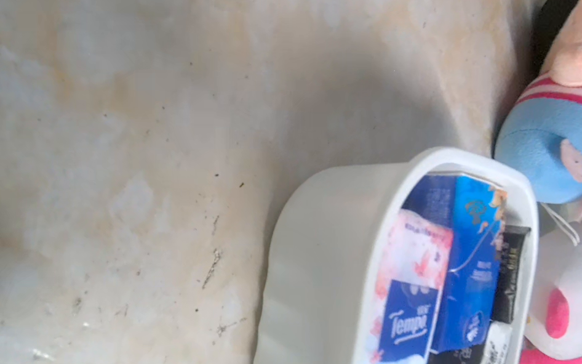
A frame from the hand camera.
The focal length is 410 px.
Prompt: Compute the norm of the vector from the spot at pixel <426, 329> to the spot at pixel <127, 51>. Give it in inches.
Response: Close to 5.8 in.

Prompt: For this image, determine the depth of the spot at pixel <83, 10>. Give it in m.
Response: Estimated at 0.131 m.

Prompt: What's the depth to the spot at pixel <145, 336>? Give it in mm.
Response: I'd estimate 150 mm.

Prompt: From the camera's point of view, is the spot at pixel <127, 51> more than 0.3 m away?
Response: no

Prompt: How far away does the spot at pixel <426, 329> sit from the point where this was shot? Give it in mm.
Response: Estimated at 165 mm.

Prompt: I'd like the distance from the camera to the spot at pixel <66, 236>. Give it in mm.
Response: Estimated at 129 mm.

